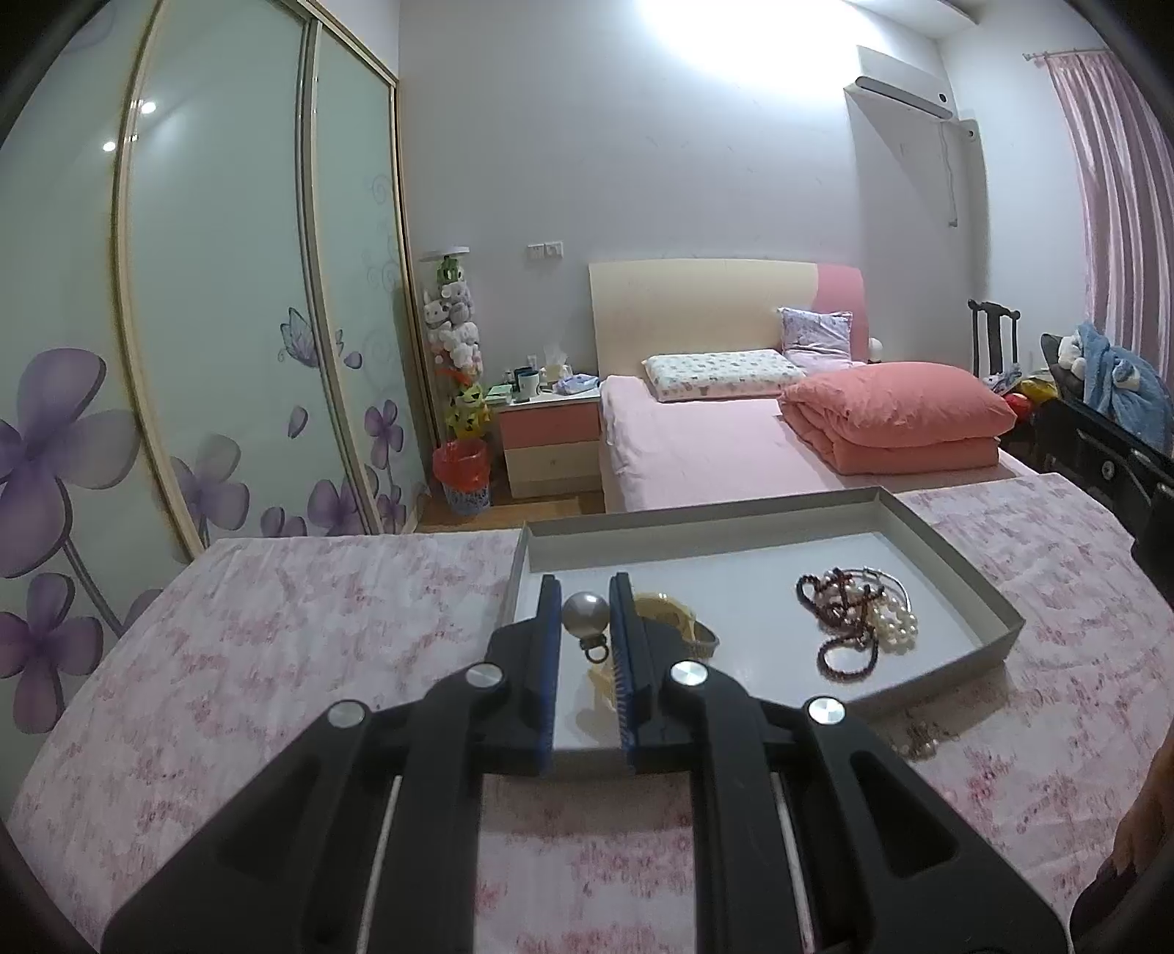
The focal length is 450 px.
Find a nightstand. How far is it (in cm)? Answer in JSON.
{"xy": [552, 432], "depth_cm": 192.3}
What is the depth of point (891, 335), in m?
2.05
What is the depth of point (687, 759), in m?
0.06
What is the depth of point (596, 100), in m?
1.60
